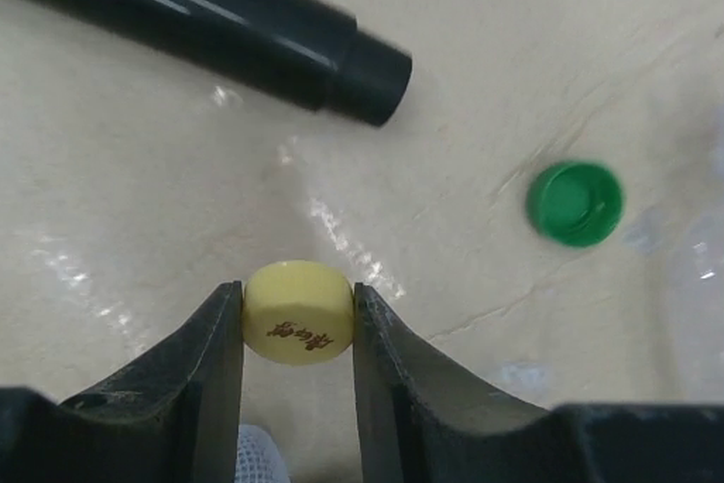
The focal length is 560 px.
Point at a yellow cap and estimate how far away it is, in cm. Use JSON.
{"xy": [298, 302], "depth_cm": 12.9}
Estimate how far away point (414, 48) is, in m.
0.185
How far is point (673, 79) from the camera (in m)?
0.198
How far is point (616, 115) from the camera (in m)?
0.198
